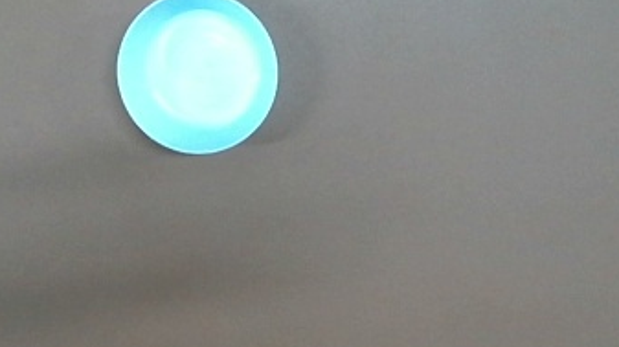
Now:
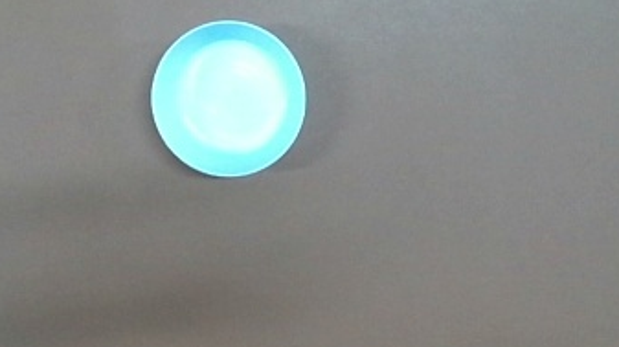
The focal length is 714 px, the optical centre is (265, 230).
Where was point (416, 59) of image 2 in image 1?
[393, 24]
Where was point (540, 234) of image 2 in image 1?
[527, 201]
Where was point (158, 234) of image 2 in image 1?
[134, 213]
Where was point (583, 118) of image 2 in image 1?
[569, 80]
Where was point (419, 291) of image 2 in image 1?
[404, 263]
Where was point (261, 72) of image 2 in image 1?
[232, 43]
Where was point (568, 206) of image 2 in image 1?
[555, 172]
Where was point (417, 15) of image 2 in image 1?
out of view
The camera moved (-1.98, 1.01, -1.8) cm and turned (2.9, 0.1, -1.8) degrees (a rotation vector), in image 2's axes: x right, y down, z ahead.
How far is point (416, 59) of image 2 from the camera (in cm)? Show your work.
Match in image 1: (393, 24)
Lens distortion: small
Without the rotation = (393, 24) rotated by (-2.9, -0.1, 1.8) degrees = (396, 67)
Shift in x = 396 − 416 = -20 px
Pixels from centre = 396 − 265 = 131 px
Depth = (focal length × move right − pixels from centre × move ahead) ÷ shift = (714 × (-1.98) − 131 × (-1.8)) ÷ (-20) = (-1413.72 − (-235.8)) ÷ (-20) = -1177.92 ÷ (-20) = 58.9 cm
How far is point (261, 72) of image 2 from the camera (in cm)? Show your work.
Match in image 1: (232, 43)
Lens distortion: small
Without the rotation = (232, 43) rotated by (-2.9, -0.1, 1.8) degrees = (236, 80)
Shift in x = 236 − 261 = -25 px
Pixels from centre = 236 − 265 = -29 px
Depth = (focal length × move right − pixels from centre × move ahead) ÷ shift = (714 × (-1.98) − (-29) × (-1.8)) ÷ (-25) = (-1413.72 − 52.2) ÷ (-25) = -1465.92 ÷ (-25) = 58.6 cm
